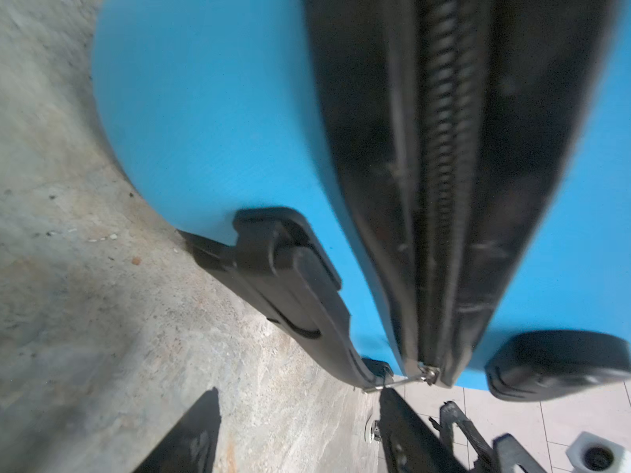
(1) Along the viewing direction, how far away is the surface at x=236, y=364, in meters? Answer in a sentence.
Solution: That's 0.156 m.
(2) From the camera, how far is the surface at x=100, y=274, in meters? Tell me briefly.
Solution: 0.092 m from the camera.
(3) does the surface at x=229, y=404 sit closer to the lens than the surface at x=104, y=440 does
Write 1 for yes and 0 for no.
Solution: 0
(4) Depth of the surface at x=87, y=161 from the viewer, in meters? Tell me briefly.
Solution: Estimated at 0.092 m.
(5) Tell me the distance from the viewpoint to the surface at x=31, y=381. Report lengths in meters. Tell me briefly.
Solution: Looks like 0.072 m.
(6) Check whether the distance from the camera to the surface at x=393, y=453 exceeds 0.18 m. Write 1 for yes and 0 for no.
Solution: 0
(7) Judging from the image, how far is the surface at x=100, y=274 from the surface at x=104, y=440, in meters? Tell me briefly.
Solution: Estimated: 0.057 m.
